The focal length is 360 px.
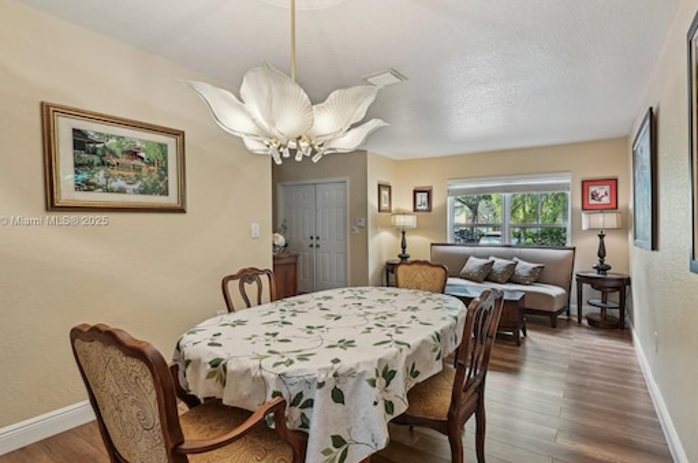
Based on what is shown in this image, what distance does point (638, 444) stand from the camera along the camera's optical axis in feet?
6.20

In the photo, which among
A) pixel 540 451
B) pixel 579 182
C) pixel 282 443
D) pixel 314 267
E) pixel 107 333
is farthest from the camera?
pixel 314 267

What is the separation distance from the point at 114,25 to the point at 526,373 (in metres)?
3.73

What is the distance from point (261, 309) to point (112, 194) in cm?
124

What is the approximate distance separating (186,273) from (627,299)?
484 centimetres

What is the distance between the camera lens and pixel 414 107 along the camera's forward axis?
3367mm

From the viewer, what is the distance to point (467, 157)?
5.51 metres

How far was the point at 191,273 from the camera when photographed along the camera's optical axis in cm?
279

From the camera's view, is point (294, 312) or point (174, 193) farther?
point (174, 193)

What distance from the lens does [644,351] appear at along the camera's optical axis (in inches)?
110

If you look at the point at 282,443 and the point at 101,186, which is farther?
the point at 101,186

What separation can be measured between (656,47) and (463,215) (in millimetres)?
3680

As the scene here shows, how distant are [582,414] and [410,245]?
401cm

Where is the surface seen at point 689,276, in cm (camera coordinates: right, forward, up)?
(150, 151, -20)

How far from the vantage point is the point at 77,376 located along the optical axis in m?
2.26

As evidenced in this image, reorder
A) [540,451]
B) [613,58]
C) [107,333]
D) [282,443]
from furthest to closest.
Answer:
1. [613,58]
2. [540,451]
3. [282,443]
4. [107,333]

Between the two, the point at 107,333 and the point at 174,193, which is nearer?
the point at 107,333

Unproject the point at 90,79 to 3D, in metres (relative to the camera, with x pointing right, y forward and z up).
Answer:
(-1.56, 2.27, 0.93)

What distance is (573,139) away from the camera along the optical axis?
179 inches

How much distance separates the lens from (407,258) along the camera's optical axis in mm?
5829

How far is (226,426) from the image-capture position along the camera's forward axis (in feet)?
4.60

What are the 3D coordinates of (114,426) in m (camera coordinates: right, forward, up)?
(-0.70, 1.14, -0.58)

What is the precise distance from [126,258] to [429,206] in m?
4.48
